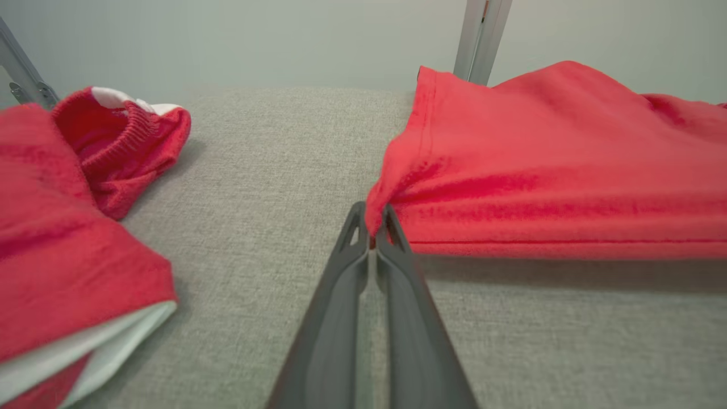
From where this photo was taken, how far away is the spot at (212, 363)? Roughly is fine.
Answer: 4 inches
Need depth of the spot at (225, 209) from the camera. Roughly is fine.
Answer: 6 inches
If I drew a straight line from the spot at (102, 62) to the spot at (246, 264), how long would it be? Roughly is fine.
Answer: 31 inches
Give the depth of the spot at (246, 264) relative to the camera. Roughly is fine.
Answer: 5 inches
